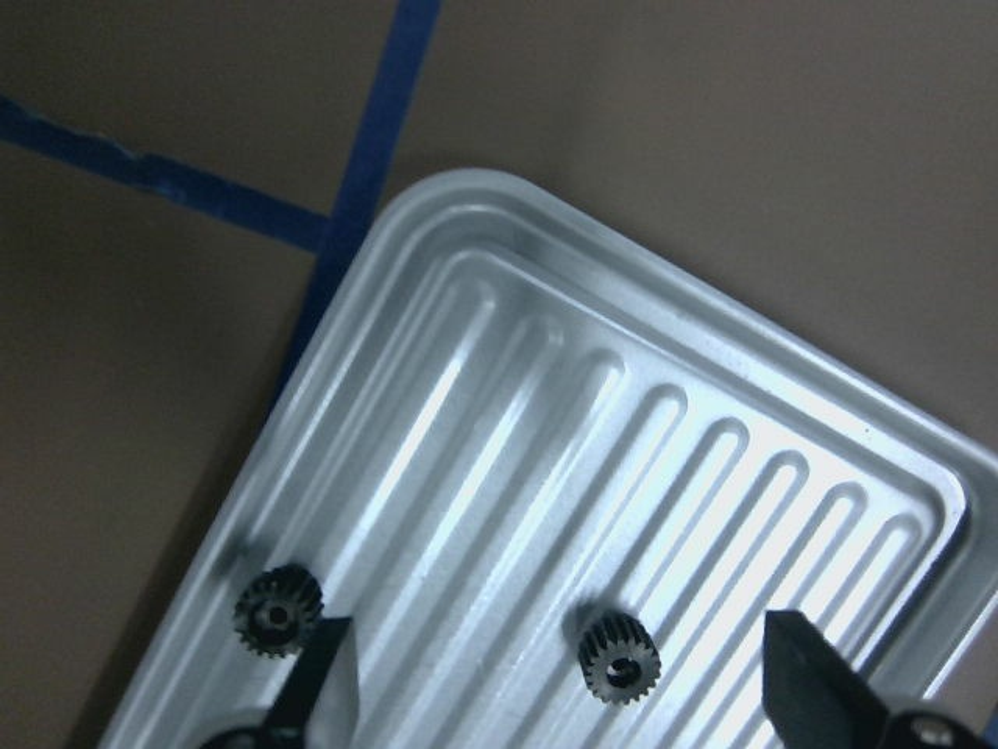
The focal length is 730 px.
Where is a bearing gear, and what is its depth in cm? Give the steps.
Pixel: (618, 656)
Endpoints: (600, 620), (636, 699)
Span in pixels = sqrt((636 - 600)^2 + (699 - 620)^2) = 87 px
True span: about 2.3 cm
Distance = focal length * true span / span in pixels = 730 * 2.3 / 87 = 19.3 cm
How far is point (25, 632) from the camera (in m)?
0.200
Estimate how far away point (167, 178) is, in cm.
17.8
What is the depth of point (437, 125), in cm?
18.0
